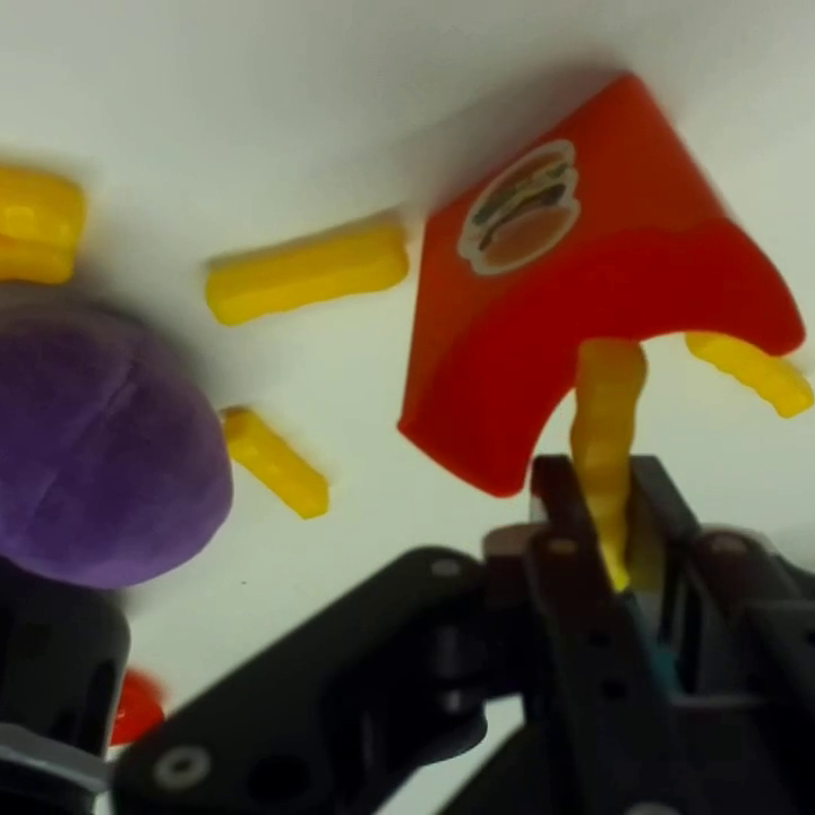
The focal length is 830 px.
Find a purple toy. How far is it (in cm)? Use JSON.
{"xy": [49, 431], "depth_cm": 19.8}
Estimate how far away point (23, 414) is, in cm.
19.6
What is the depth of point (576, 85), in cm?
18.8
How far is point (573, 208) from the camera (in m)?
0.17
